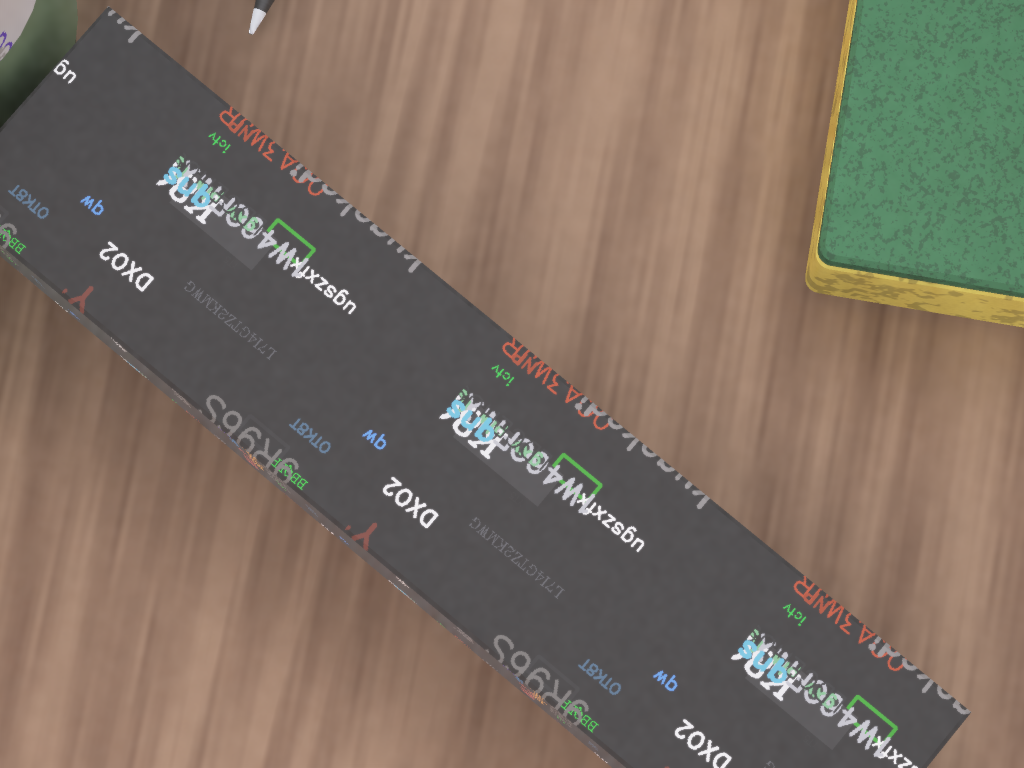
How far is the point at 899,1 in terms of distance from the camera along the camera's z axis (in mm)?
537

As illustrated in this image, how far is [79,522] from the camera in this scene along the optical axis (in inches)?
21.83

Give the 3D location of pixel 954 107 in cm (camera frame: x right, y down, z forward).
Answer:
(8.1, -5.1, 53.3)

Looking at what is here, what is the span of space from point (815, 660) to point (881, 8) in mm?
121

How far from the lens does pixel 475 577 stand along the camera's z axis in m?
0.52

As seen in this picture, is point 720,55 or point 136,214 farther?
point 720,55

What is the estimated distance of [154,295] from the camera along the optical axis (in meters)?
0.52

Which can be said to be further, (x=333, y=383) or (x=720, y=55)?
(x=720, y=55)

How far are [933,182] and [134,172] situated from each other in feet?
0.48

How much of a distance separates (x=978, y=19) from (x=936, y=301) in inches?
2.09

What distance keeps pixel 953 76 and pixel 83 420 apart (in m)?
0.18

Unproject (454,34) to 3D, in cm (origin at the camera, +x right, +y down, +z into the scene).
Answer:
(-1.1, -6.8, 57.0)

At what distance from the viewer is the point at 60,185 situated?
527mm

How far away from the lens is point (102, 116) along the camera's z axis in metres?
0.53

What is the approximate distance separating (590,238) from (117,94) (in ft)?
0.32

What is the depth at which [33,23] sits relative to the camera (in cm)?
53.4

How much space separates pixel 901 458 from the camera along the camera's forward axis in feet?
1.82

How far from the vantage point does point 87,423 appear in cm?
55.8

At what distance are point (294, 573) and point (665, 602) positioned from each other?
79mm

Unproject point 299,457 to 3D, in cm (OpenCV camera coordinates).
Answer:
(-3.8, 1.3, 51.9)
